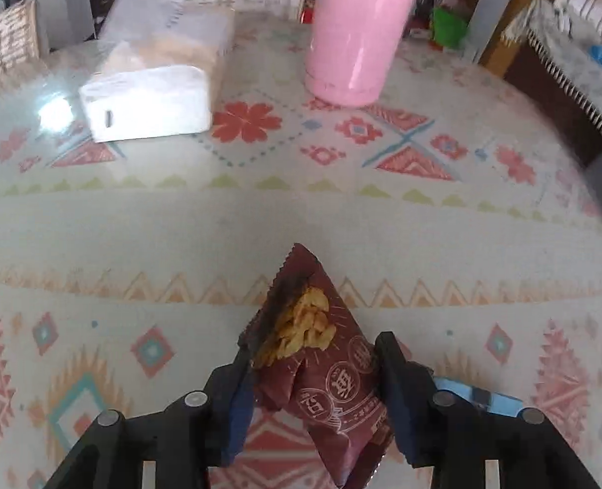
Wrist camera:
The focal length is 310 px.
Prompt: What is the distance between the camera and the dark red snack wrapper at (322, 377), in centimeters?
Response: about 8.4 cm

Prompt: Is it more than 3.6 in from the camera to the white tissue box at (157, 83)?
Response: yes

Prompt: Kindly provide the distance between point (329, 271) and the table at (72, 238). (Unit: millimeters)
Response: about 153 mm

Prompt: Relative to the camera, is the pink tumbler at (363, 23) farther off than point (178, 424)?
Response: yes

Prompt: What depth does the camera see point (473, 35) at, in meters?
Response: about 1.883 m

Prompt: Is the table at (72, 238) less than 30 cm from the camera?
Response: yes

